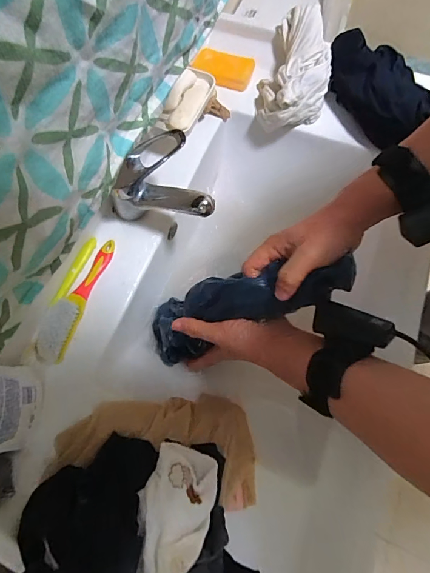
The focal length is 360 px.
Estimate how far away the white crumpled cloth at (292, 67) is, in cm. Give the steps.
Edge pixels: (316, 4), (280, 129)
Actual size: about 21.6 cm
Apparent size = sqrt((316 - 280)^2 + (129 - 4)^2) = 130 px
Distance = focal length * actual size / apparent size = 360 * 21.6 / 130 = 59.8 cm
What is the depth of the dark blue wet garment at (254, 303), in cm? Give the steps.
Edge pixels: (154, 340), (351, 254)
Actual size: about 27.6 cm
Apparent size = sqrt((351 - 154)^2 + (340 - 254)^2) = 215 px
Distance = focal length * actual size / apparent size = 360 * 27.6 / 215 = 46.2 cm
